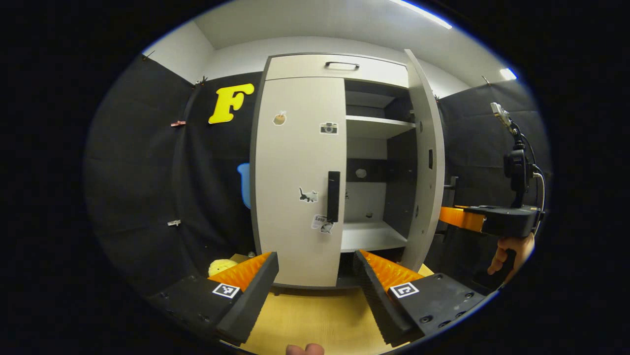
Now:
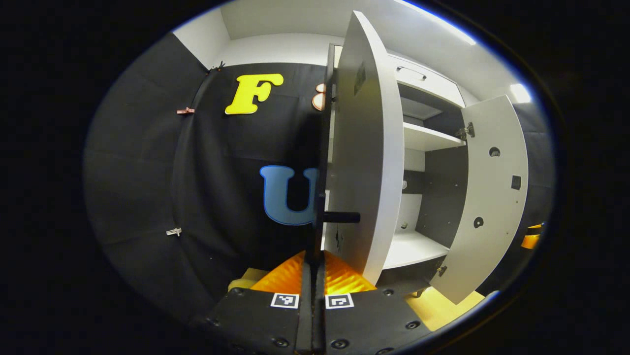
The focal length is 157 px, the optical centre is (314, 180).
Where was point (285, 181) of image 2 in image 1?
hidden
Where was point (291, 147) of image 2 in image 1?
hidden
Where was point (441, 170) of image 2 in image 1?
[393, 159]
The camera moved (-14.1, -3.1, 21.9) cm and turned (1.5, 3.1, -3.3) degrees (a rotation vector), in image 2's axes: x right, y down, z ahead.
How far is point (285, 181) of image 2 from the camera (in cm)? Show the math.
Same point in image 1: hidden, so can't triangulate
Depth by eye ≈ 61.9 cm
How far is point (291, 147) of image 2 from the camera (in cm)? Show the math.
Same point in image 1: hidden, so can't triangulate
Depth by eye ≈ 61.6 cm
